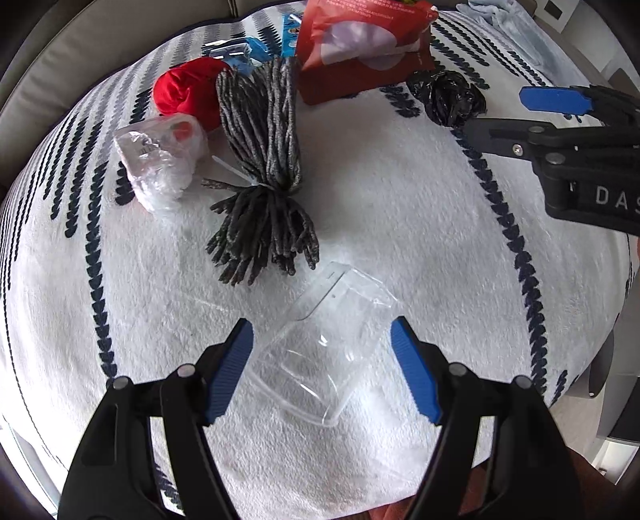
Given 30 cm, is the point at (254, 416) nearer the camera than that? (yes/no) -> Yes
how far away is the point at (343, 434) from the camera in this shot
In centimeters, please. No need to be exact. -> About 15 cm
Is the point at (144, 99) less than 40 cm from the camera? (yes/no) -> Yes
